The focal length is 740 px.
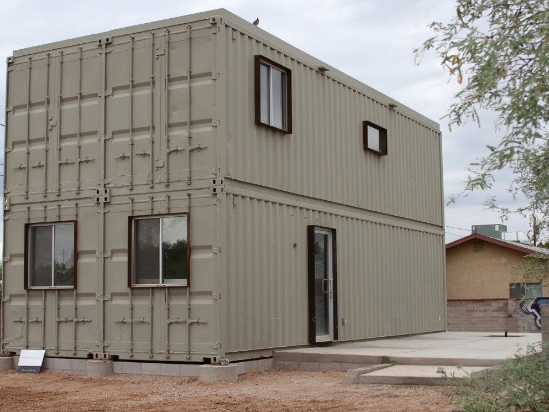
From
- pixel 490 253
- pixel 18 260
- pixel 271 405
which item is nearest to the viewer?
pixel 271 405

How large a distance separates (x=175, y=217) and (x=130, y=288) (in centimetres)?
136

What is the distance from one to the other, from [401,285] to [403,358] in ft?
19.1

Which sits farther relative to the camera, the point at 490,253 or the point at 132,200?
the point at 490,253

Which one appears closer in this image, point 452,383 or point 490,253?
point 452,383

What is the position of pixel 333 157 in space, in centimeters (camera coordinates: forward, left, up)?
(1442, -115, 94)

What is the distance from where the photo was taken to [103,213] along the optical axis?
1209 centimetres

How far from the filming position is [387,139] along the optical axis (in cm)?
1676

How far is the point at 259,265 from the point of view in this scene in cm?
1184

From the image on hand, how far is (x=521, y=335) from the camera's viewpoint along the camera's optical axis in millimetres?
16556

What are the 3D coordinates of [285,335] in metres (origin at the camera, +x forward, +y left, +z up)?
(12.30, -0.18, -2.15)

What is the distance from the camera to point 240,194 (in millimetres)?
11446

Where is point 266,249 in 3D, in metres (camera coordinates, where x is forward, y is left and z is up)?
(12.01, 0.14, -0.71)

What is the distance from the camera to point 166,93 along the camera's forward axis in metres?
11.7

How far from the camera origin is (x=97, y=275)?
473 inches

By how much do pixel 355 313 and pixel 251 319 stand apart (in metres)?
3.52

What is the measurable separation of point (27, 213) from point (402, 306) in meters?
8.31

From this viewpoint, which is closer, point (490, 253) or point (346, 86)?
point (346, 86)

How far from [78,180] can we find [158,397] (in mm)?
4533

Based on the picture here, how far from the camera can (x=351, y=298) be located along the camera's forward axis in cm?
1434

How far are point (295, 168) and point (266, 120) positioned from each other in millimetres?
1135

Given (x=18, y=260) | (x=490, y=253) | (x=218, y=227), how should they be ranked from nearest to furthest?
(x=218, y=227)
(x=18, y=260)
(x=490, y=253)

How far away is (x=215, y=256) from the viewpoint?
10935 millimetres
